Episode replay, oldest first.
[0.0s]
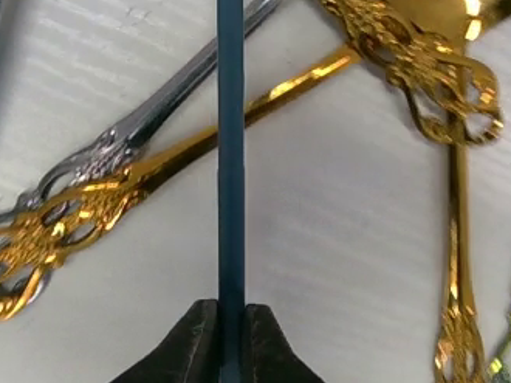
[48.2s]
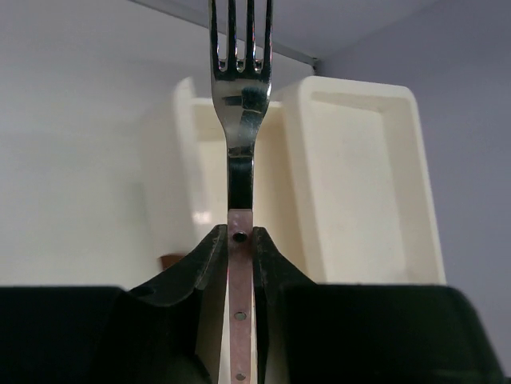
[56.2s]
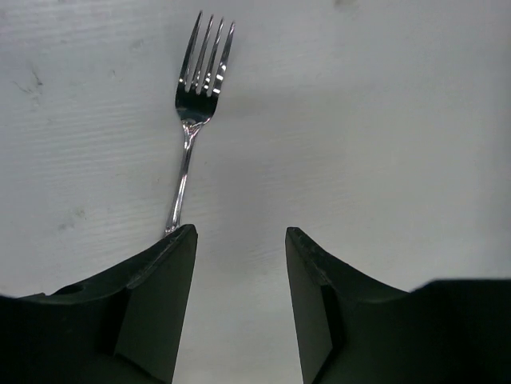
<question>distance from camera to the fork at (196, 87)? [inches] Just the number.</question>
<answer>7.6</answer>
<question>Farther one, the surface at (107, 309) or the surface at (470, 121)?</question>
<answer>surface at (470, 121)</answer>
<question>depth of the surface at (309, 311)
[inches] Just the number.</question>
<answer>3.7</answer>
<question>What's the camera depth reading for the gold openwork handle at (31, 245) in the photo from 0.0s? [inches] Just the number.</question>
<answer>6.0</answer>
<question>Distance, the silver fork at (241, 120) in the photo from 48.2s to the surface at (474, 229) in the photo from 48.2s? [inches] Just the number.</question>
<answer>24.4</answer>
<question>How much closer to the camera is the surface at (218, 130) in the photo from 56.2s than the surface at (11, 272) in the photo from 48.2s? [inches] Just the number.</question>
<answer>4.2</answer>
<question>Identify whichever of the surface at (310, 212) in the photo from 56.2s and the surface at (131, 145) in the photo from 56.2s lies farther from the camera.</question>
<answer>surface at (310, 212) in the photo from 56.2s</answer>
